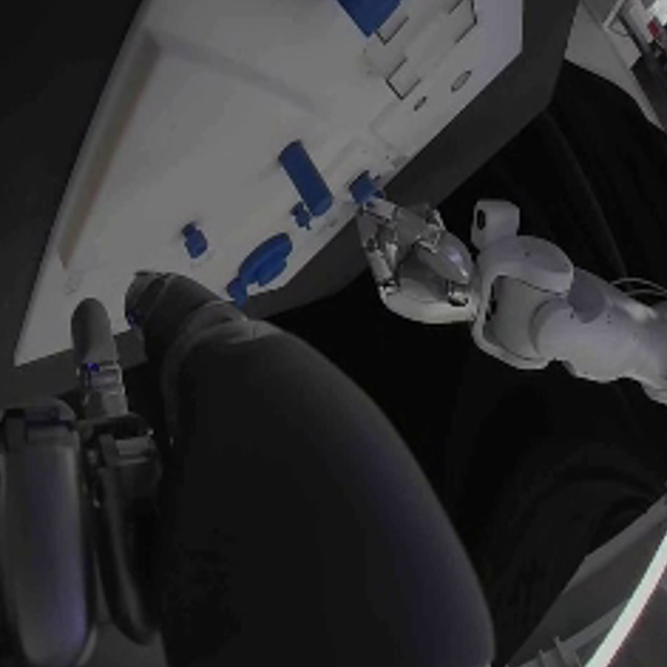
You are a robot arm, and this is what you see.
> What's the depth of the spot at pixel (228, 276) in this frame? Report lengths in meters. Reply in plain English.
The depth is 0.348 m.
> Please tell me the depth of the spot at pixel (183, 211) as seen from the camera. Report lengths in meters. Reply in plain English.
Looks like 0.189 m.
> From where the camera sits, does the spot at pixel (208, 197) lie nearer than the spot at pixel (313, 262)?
yes
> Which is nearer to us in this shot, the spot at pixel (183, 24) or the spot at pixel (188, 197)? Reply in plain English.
Looks like the spot at pixel (183, 24).
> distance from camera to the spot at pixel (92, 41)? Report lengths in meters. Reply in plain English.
Roughly 0.093 m from the viewpoint.
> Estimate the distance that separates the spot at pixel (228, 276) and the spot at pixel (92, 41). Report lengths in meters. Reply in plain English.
Straight line: 0.259 m.
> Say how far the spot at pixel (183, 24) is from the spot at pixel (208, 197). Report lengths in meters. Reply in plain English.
Straight line: 0.094 m.
